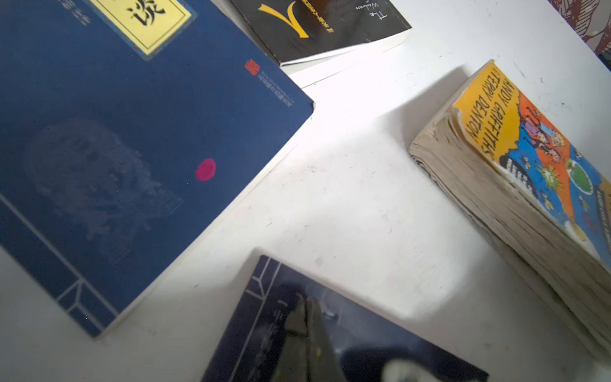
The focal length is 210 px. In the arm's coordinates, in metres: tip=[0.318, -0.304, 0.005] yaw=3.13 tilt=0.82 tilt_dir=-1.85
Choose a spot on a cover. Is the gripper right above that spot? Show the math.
Cover: at (512, 134)
Going straight down, the gripper lands at: (300, 306)
Gap right in the picture ≈ 0.129 m
Gap up in the picture ≈ 0.090 m
Picture right, in the arm's axes = (cos(yaw), sin(yaw)) = (cos(3.13), sin(3.13)) = (-1.000, 0.012)
Picture up, in the arm's axes = (-sin(yaw), cos(yaw)) = (-0.012, -1.000)
Move = gap right × picture right + gap up × picture up = 0.129 × (-1.000, 0.012) + 0.090 × (-0.012, -1.000) = (-0.130, -0.088) m
Goal = tip + move = (0.318, -0.304) + (-0.130, -0.088) = (0.188, -0.392) m
Distance to move = √((-0.130)² + (-0.088)²) = 0.157 m
Lined up (within 0.02 m)? 0.157 ≥ 0.02, so no
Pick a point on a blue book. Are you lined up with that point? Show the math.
Blue book: at (149, 110)
Going straight down, the gripper lands at: (300, 306)
Gap right in the picture ≈ -0.077 m
Gap up in the picture ≈ 0.083 m
Picture right, in the arm's axes = (cos(yaw), sin(yaw)) = (cos(3.13), sin(3.13)) = (-1.000, 0.012)
Picture up, in the arm's axes = (-sin(yaw), cos(yaw)) = (-0.012, -1.000)
Move = gap right × picture right + gap up × picture up = -0.077 × (-1.000, 0.012) + 0.083 × (-0.012, -1.000) = (0.076, -0.084) m
Goal = tip + move = (0.318, -0.304) + (0.076, -0.084) = (0.394, -0.388) m
Distance to move = √(0.076² + (-0.084)²) = 0.113 m
Lined up (within 0.02 m)? 0.113 ≥ 0.02, so no
